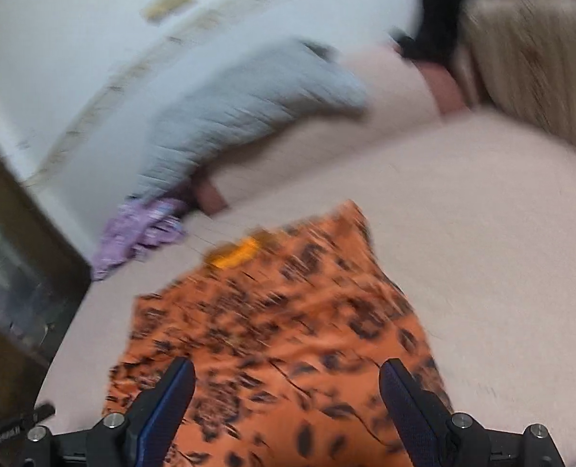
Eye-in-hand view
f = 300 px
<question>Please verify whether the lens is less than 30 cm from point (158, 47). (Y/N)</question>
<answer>N</answer>
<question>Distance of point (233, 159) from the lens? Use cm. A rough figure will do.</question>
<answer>77 cm</answer>
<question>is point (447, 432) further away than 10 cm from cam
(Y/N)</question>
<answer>N</answer>
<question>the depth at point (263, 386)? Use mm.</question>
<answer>278 mm</answer>
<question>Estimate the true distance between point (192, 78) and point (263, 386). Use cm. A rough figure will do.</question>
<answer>101 cm</answer>
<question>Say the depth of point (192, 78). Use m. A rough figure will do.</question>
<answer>0.91 m</answer>
